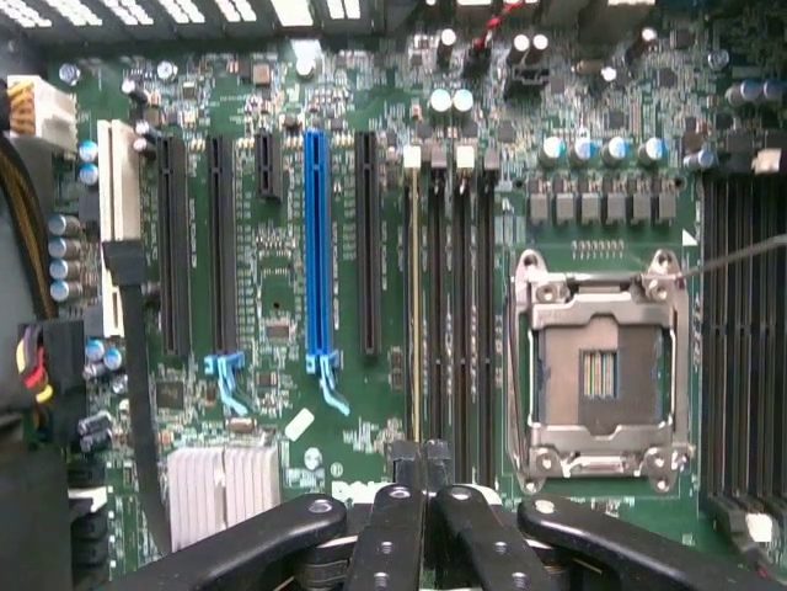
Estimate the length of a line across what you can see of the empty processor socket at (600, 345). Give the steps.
Physical span ≈ 8.3 cm
Edge pixels: (600, 275), (600, 475)
Apparent span = 475 - 275 = 200 px
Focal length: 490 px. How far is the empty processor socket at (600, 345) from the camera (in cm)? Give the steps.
Distance = focal length × physical span / apparent span = 490 × 8.3 / 200 = 20.3 cm
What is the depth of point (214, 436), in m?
0.207
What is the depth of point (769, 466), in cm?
20.0
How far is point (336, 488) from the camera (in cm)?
20.7
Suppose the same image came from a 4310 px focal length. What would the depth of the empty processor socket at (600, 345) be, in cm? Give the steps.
Distance = focal length × physical span / apparent span = 4310 × 8.3 / 200 = 178.9 cm
